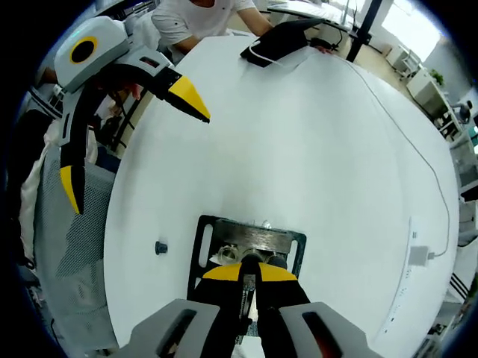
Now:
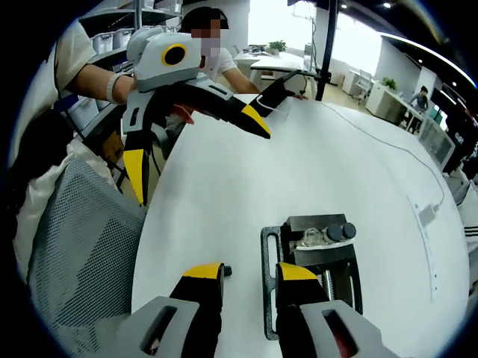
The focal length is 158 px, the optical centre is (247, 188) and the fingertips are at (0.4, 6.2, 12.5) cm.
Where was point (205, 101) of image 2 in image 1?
[137, 77]
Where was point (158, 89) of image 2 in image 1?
[87, 82]
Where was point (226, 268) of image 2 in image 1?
[161, 246]
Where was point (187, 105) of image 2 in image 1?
[126, 82]
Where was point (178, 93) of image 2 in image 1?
[113, 73]
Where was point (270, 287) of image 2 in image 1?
[195, 274]
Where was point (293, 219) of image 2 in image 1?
[220, 225]
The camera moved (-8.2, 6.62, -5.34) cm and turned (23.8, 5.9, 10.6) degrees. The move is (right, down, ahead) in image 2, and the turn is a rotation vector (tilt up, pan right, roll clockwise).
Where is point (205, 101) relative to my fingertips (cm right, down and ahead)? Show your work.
In image 1: (137, 77)
Lens distortion: too large to triangulate
Depth by eye: about 17.2 cm
Right of the camera: about -5.3 cm
Down from the camera: about -11.1 cm
From the fingertips = (right, down, depth) - fingertips = (-5.3, -11.1, 17.2) - (0.4, 6.2, 12.5) = (-5.7, -17.3, 4.7) cm
Between the fingers? no
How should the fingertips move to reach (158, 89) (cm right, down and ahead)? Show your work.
In image 1: (87, 82)
Lens distortion: too large to triangulate
Depth by eye: about 13.2 cm
Right of the camera: about -10.1 cm
Down from the camera: about -11.3 cm
From the fingertips = (right, down, depth) - fingertips = (-10.1, -11.3, 13.2) - (0.4, 6.2, 12.5) = (-10.5, -17.5, 0.7) cm
Between the fingers? no
